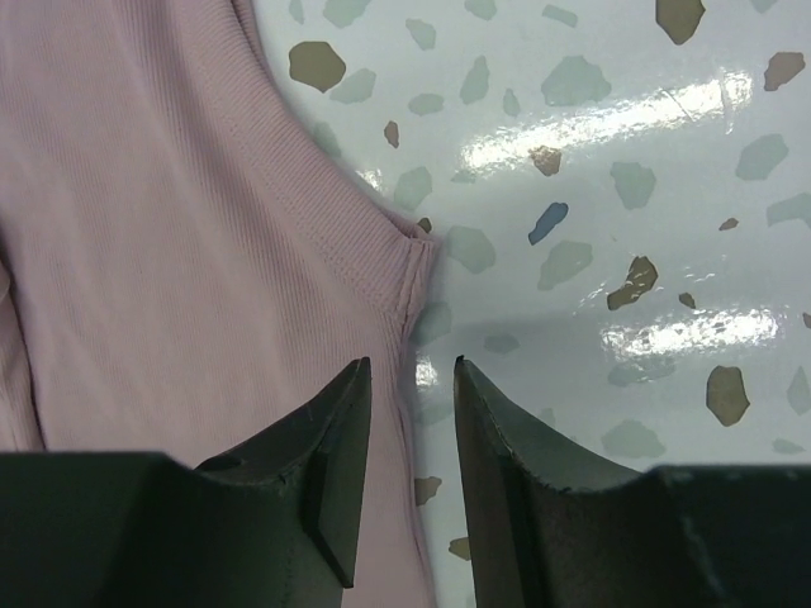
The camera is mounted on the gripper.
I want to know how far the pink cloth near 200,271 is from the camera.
Close to 20.0 cm.
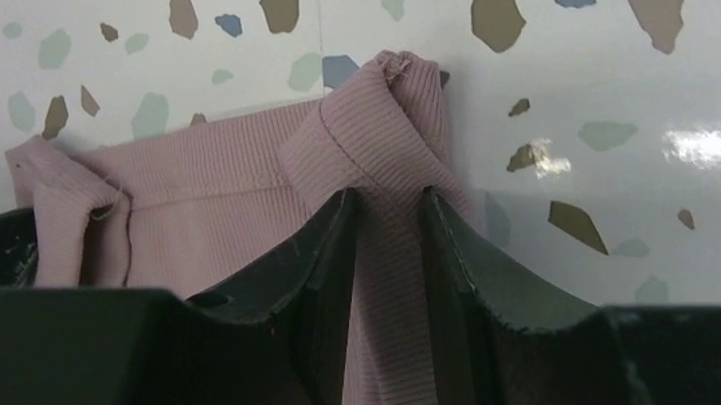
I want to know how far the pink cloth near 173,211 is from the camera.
Close to 18.2 cm.
